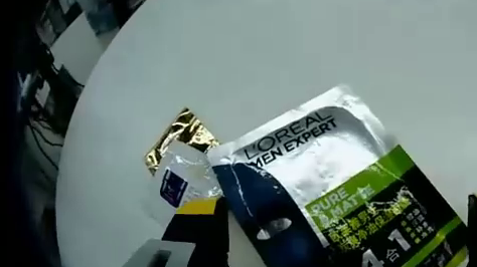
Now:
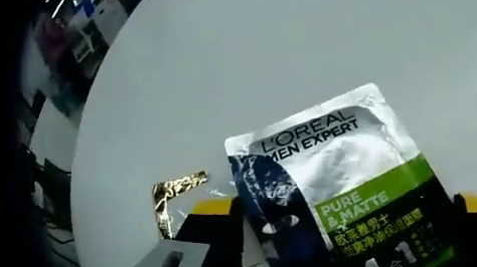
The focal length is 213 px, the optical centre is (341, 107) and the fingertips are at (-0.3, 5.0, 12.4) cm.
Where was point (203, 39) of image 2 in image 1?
[245, 13]
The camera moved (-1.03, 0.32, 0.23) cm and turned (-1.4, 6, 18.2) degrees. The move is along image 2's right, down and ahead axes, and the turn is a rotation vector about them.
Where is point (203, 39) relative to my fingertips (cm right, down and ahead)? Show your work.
Match in image 1: (245, 13)
Lens distortion: too large to triangulate
Depth by eye ≈ 20.5 cm
Right of the camera ≈ -16.4 cm
Down from the camera ≈ -8.1 cm
Offset = (right, down, depth) − fingertips = (-16.4, -8.1, 20.5) − (-0.3, 5.0, 12.4) = (-16.1, -13.1, 8.1) cm
Is that point where the fingertips would close? no
